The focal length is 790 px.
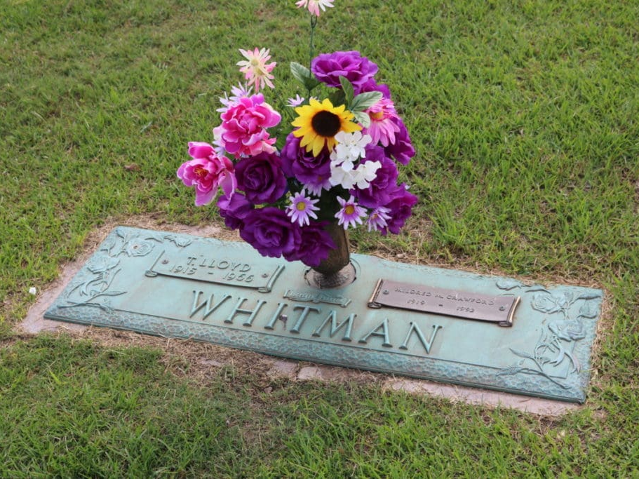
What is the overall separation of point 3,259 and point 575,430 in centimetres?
273

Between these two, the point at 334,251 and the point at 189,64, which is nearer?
the point at 334,251

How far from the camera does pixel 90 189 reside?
421 centimetres

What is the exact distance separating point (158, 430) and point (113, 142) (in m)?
2.09

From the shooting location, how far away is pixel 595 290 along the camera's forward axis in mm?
3183

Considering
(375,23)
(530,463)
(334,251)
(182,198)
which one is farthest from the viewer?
(375,23)

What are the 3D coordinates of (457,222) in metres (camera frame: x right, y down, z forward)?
(0.63, -0.08, 3.60)

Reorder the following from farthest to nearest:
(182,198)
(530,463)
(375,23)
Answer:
1. (375,23)
2. (182,198)
3. (530,463)

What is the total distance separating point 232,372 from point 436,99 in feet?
6.52

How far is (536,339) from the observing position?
3000 mm

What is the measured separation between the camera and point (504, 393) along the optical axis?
114 inches

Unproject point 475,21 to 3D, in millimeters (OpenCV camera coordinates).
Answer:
(942, -1320, 4743)

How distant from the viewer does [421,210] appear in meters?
3.75

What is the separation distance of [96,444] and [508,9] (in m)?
3.45

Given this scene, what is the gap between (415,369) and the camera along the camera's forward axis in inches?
118

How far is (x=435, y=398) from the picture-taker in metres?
2.90

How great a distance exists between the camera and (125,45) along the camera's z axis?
5229mm

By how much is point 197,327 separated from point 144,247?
2.13ft

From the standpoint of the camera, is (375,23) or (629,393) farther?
(375,23)

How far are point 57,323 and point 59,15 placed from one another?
2.97 metres

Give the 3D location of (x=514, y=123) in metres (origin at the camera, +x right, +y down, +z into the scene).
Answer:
(1.00, -0.60, 4.01)

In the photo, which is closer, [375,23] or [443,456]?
[443,456]

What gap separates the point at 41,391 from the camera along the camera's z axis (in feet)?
10.3
